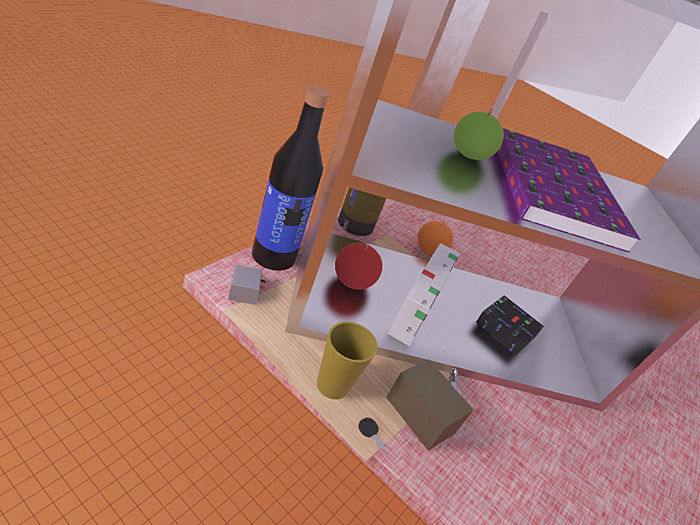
Measured from the camera, the farther of the can located at (360, 212) and the block located at (429, 403) is the can.
The distance from the camera to the cup located at (339, 367) is 64.8 cm.
The 3D distance between pixel (505, 288) and the cup located at (339, 367) comes to 46.8 cm.
In camera coordinates, pixel (355, 248) has a depth of 82.6 cm.
